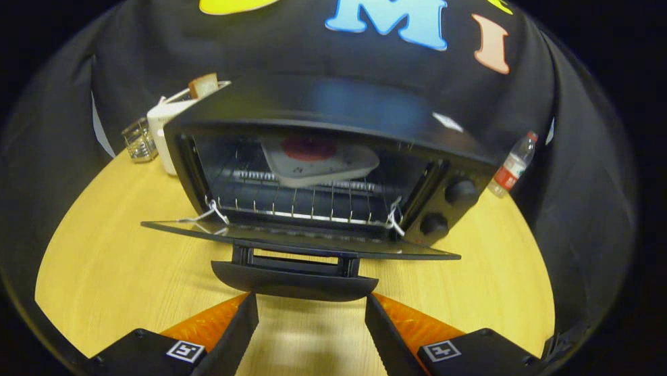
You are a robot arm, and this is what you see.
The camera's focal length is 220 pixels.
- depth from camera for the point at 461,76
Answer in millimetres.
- Maybe 514 millimetres.
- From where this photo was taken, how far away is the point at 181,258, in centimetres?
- It's 19.8 centimetres away.
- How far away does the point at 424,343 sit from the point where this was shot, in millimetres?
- Estimated at 68 millimetres.
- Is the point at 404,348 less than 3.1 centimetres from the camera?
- No
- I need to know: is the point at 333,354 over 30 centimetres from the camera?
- No
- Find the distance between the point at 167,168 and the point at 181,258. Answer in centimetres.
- 23.8 centimetres or so.
